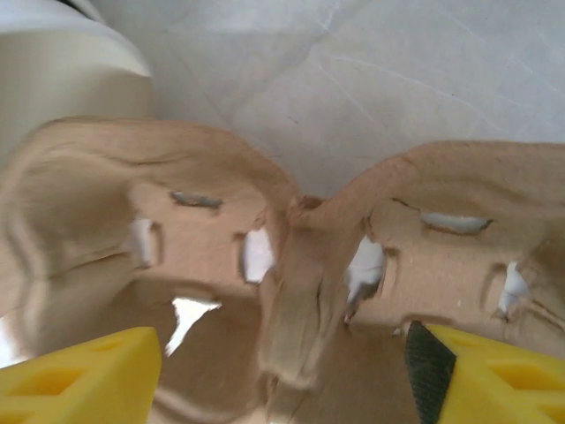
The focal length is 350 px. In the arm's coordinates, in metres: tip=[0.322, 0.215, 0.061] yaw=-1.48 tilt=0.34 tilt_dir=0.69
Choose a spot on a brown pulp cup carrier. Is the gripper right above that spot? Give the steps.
Brown pulp cup carrier: at (203, 203)
Spot straight below the gripper: (284, 341)
Error right in the picture ≈ -0.042 m
Error up in the picture ≈ 0.030 m
Picture right, in the arm's axes = (cos(yaw), sin(yaw)) = (cos(-1.48), sin(-1.48)) = (0.091, -0.996)
Picture up, in the arm's axes = (-sin(yaw), cos(yaw)) = (0.996, 0.091)
Move = error right × picture right + error up × picture up = -0.042 × (0.091, -0.996) + 0.030 × (0.996, 0.091) = (0.026, 0.045) m
New position = tip + move = (0.322, 0.215) + (0.026, 0.045) = (0.348, 0.260) m
Distance to move = √(0.026² + 0.045²) = 0.052 m
Lined up (within 0.02 m)? 0.052 ≥ 0.02, so no
